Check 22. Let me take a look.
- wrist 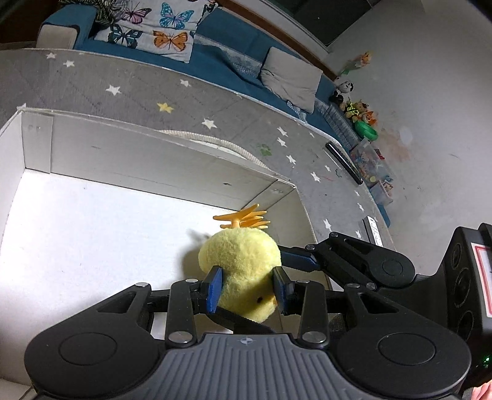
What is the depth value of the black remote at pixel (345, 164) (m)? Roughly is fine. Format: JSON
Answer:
{"estimate_m": 0.63}
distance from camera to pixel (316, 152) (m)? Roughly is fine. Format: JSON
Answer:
{"estimate_m": 0.55}
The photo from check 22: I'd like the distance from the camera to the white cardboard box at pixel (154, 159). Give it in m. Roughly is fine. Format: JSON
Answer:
{"estimate_m": 0.17}
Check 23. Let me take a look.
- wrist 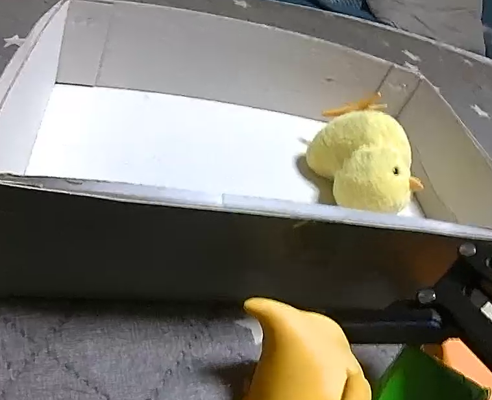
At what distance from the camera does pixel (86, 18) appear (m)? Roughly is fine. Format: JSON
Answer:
{"estimate_m": 0.30}
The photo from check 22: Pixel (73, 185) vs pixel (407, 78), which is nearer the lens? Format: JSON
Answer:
{"estimate": "pixel (73, 185)"}
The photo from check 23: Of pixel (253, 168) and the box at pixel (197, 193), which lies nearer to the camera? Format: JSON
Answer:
{"estimate": "box at pixel (197, 193)"}
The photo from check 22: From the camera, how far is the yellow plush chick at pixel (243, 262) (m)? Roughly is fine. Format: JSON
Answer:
{"estimate_m": 0.15}
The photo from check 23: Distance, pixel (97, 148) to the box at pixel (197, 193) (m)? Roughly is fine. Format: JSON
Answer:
{"estimate_m": 0.14}
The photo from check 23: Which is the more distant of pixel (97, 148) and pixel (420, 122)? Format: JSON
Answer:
{"estimate": "pixel (420, 122)"}
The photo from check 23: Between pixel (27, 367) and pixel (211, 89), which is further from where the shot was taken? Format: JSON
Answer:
{"estimate": "pixel (211, 89)"}
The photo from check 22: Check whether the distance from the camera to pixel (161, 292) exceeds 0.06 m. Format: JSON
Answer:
{"estimate": true}
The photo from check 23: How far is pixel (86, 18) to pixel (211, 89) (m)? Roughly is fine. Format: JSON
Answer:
{"estimate_m": 0.11}
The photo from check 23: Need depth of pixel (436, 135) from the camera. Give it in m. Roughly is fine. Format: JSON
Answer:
{"estimate_m": 0.34}
